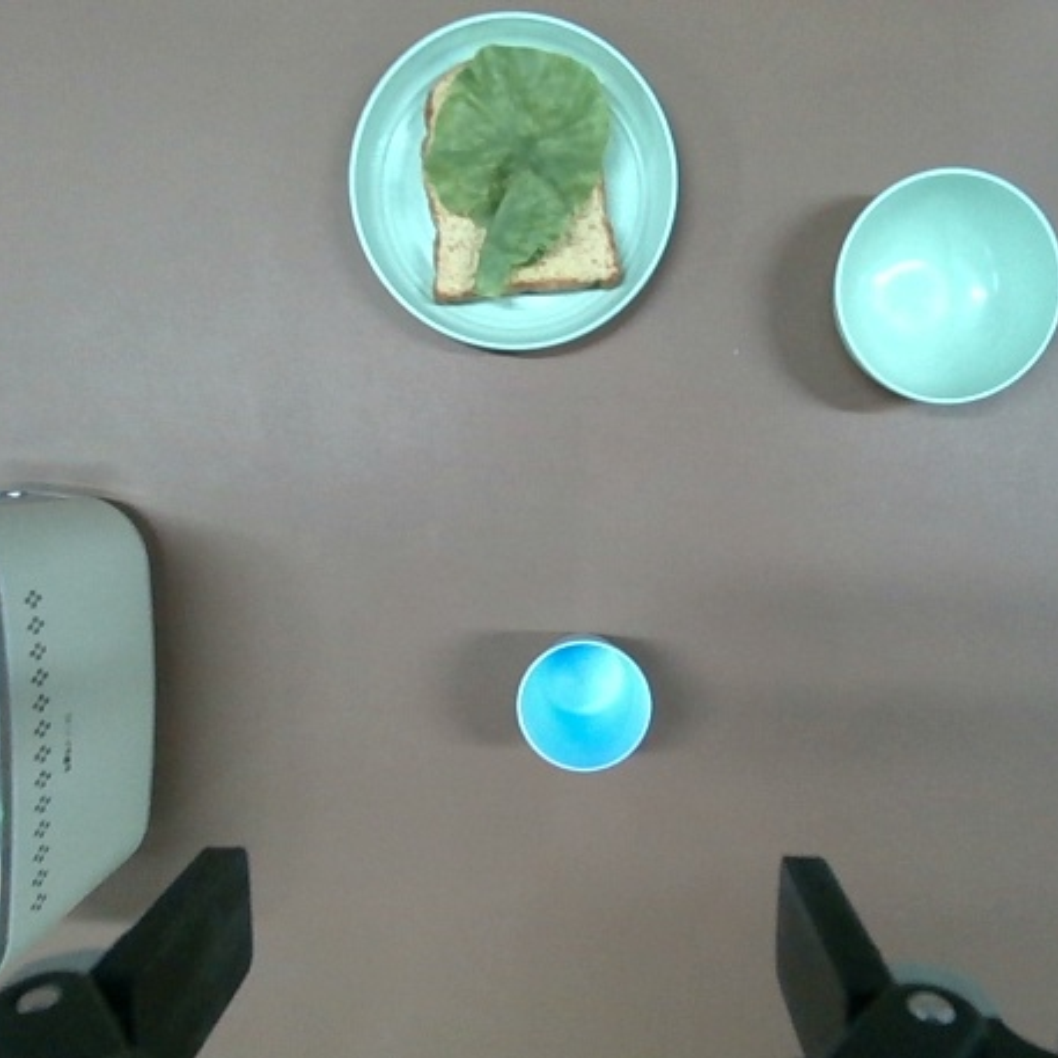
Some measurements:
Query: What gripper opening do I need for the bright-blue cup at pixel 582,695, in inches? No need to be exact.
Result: 3
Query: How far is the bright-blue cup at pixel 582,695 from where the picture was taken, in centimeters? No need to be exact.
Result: 58
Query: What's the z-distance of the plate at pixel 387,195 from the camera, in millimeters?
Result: 556
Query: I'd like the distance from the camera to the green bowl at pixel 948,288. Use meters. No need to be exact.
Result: 0.56
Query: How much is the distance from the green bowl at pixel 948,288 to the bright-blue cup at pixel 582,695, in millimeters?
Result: 348
